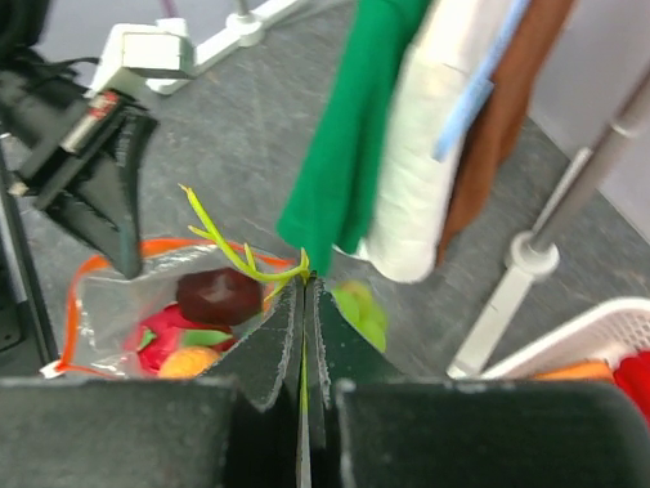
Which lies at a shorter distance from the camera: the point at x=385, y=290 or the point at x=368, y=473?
point at x=368, y=473
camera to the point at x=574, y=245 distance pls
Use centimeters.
64.2
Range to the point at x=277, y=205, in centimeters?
66.9
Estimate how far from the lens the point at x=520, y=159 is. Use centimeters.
70.0
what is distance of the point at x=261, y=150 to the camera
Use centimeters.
70.8
